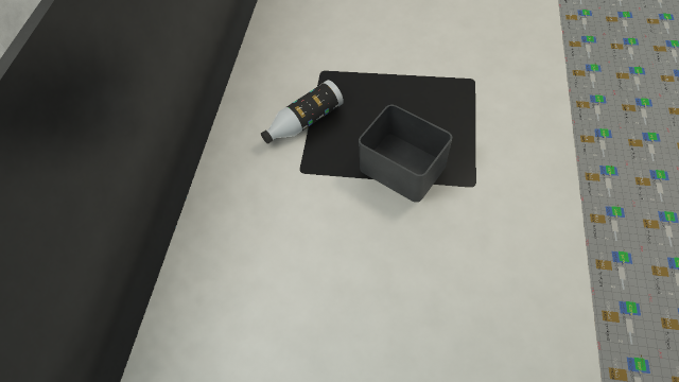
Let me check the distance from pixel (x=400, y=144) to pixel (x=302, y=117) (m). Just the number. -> 0.237
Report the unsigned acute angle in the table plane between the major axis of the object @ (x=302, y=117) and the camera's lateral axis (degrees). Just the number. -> 39
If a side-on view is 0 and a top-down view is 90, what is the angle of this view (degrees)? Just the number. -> 59
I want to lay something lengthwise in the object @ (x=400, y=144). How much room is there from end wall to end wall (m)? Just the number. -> 0.155
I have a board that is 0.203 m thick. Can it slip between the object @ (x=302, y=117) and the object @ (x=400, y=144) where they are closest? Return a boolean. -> False
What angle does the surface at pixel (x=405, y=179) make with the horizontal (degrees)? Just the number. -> 90
